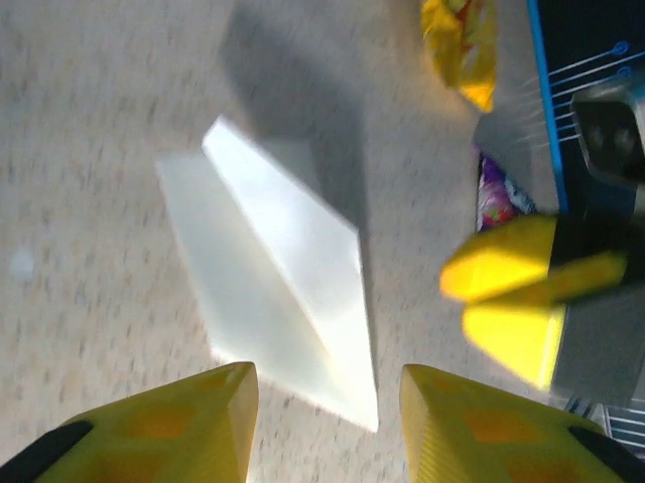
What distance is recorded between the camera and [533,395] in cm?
44.8

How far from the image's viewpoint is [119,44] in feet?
0.557

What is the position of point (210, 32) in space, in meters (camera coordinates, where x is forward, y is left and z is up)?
(0.202, 0.058, 0.108)

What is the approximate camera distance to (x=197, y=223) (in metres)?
0.187

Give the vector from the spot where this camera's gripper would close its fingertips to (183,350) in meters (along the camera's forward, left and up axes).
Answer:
(0.083, 0.064, -0.015)

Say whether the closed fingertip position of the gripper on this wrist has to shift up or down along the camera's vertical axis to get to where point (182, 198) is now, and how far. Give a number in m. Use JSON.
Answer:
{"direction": "up", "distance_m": 0.054}

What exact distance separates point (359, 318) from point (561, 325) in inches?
4.75

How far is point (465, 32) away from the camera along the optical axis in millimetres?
310

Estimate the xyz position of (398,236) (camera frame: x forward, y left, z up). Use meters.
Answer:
(0.297, -0.057, 0.003)

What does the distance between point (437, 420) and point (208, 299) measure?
14.1 centimetres

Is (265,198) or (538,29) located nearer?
(265,198)

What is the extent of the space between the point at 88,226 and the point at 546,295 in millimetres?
182

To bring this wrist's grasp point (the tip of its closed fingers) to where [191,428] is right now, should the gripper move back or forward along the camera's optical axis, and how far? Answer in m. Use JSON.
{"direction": "back", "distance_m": 0.029}

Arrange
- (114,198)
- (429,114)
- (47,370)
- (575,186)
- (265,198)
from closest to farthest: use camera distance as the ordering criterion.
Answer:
(47,370) < (114,198) < (265,198) < (429,114) < (575,186)

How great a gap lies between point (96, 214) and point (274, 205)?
0.081 m

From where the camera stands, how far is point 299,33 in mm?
247

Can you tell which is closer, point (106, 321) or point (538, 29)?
point (106, 321)

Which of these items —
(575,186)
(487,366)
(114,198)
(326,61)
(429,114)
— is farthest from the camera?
(575,186)

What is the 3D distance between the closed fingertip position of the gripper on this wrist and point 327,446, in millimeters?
159

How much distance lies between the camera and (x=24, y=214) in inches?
5.55

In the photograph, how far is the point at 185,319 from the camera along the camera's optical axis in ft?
0.584

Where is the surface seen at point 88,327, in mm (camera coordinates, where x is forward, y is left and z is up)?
(151, 91, -34)

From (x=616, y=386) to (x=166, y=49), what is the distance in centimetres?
23.9

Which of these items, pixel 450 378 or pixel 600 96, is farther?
pixel 600 96

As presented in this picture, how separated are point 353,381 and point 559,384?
127 millimetres

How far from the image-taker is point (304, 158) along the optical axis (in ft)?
0.782

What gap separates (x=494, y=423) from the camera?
71 mm
